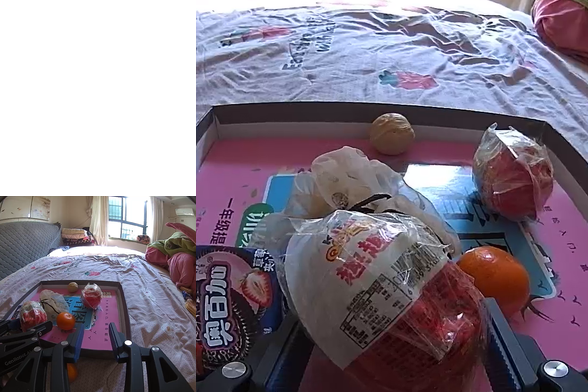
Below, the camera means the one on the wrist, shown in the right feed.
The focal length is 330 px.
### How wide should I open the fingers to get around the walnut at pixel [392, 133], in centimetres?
About 3.3 cm.

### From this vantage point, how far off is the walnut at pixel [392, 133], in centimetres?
Roughly 24.3 cm.

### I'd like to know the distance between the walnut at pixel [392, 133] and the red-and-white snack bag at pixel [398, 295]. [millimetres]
Around 179 mm.

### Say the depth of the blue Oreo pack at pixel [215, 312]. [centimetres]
The camera is 10.8 cm from the blue Oreo pack at pixel [215, 312].

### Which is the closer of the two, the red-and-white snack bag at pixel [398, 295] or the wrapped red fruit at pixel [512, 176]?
That's the red-and-white snack bag.

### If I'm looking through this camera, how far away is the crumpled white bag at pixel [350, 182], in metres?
About 0.146 m from the camera.

